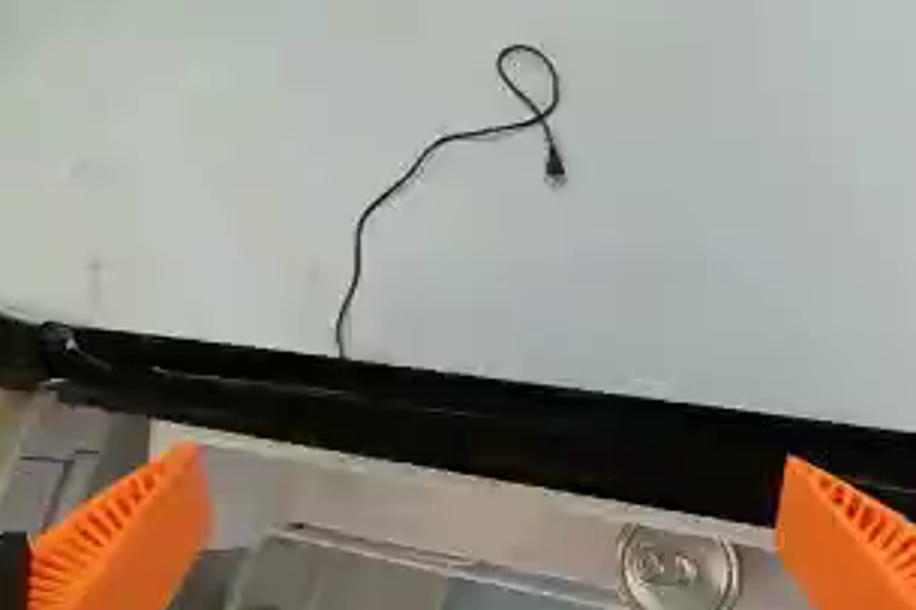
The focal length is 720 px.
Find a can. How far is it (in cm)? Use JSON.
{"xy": [683, 581], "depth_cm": 31.2}
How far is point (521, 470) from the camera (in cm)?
28.9
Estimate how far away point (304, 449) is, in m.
0.332
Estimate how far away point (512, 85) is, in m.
1.296
